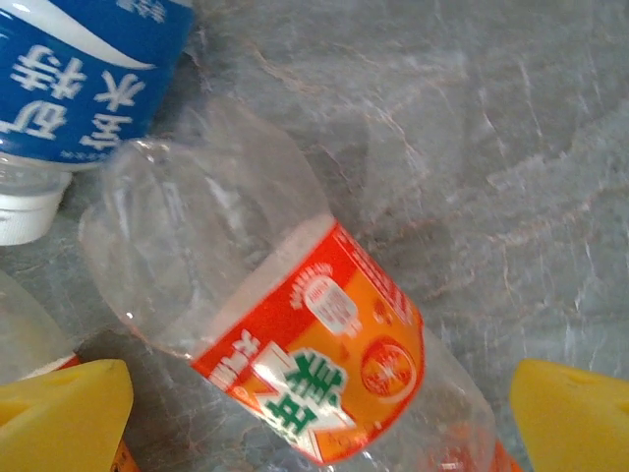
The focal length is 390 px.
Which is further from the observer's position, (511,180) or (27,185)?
(511,180)

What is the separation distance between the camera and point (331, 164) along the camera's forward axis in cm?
13.4

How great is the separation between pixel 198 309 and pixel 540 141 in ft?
0.404

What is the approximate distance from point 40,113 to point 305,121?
0.245 ft

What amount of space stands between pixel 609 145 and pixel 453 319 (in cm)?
8.1

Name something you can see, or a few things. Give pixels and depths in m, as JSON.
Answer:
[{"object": "orange-labelled bottle", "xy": [314, 364], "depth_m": 0.086}]

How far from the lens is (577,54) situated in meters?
0.126

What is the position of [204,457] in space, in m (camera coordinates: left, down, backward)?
(0.047, 0.093, -0.158)

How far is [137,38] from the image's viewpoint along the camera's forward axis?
8.9cm

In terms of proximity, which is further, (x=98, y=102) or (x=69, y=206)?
(x=69, y=206)

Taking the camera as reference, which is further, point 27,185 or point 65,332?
point 65,332

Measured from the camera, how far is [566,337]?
0.477 feet

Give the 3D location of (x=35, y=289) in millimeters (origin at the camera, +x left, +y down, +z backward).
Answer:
(107, 22, -145)

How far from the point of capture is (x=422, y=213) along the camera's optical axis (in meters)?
0.137

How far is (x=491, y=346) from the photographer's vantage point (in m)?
0.146

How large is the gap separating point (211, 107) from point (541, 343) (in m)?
0.149

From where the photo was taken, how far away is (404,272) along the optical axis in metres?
0.141

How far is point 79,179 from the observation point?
5.36 inches
